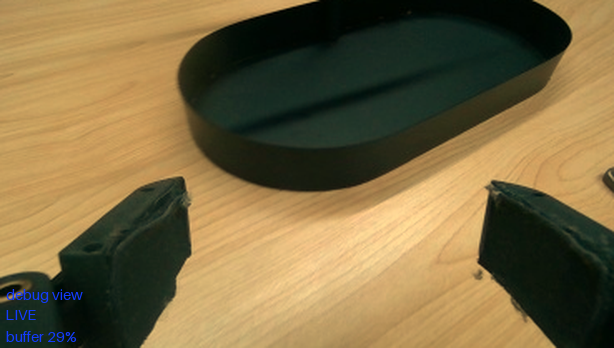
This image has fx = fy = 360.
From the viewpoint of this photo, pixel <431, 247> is 167 mm away.
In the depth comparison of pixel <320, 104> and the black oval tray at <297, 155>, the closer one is the black oval tray at <297, 155>.
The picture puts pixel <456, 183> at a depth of 196 mm.
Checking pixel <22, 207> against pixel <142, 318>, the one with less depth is pixel <142, 318>.
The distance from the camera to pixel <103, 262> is 62 mm.
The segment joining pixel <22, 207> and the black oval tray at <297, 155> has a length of 139 mm.
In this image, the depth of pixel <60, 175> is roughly 191 mm.
